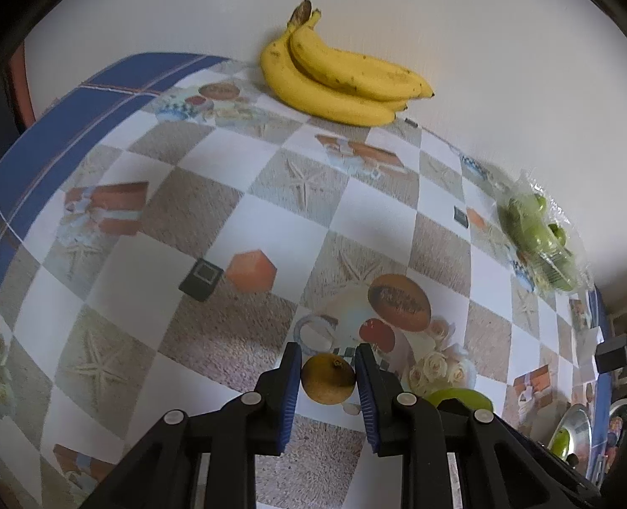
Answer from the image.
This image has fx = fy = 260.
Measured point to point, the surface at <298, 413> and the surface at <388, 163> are 236mm apart.
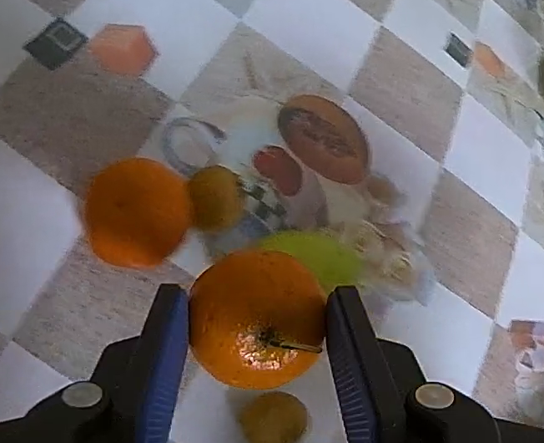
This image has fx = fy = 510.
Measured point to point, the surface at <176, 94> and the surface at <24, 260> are 99mm apart.
